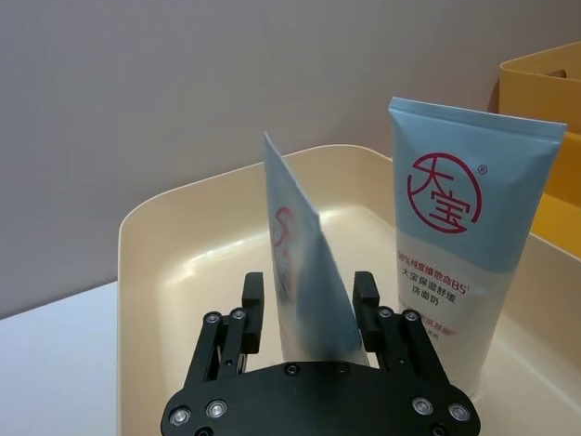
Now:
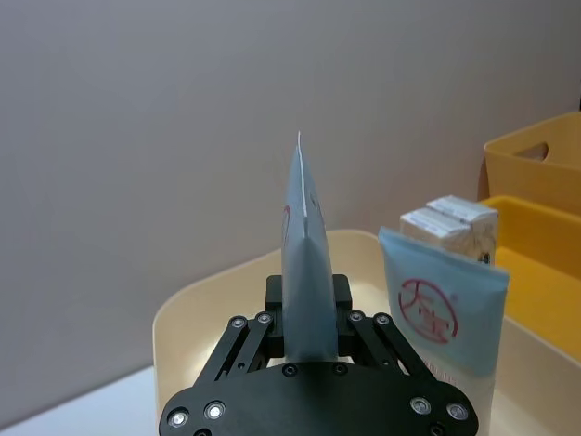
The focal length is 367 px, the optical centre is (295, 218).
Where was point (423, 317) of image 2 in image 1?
[437, 202]
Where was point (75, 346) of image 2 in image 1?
[32, 253]
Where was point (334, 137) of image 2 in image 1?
[335, 32]
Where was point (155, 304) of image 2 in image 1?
[123, 212]
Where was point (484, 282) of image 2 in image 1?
[527, 141]
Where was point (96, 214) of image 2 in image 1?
[50, 96]
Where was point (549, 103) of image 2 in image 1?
[577, 22]
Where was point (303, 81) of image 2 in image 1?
out of view
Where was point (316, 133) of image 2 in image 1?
[315, 25]
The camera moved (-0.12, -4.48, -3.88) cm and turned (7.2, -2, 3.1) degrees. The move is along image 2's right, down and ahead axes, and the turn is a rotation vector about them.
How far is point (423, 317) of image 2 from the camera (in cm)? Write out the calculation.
In image 1: (437, 202)
Lens distortion: small
Without the rotation = (437, 202) rotated by (-7.2, 2, -3.1) degrees = (452, 240)
Disparity in y = 240 - 317 = -77 px
Pixels from centre = 240 - 218 = 22 px
Depth = (focal length · move down - pixels from centre · move ahead) / disparity = (367 · (-4.48) - 22 · (-3.88)) / (-77) = (-1644.16 - (-85.36)) / (-77) = -1558.8 / (-77) = 20.2 cm
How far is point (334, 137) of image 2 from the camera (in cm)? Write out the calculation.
In image 1: (335, 32)
Lens distortion: small
Without the rotation = (335, 32) rotated by (-7.2, 2, -3.1) degrees = (337, 84)
Disparity in y = 84 - 137 = -53 px
Pixels from centre = 84 - 218 = -134 px
Depth = (focal length · move down - pixels from centre · move ahead) / disparity = (367 · (-4.48) - (-134) · (-3.88)) / (-53) = (-1644.16 - 519.92) / (-53) = -2164.08 / (-53) = 40.8 cm
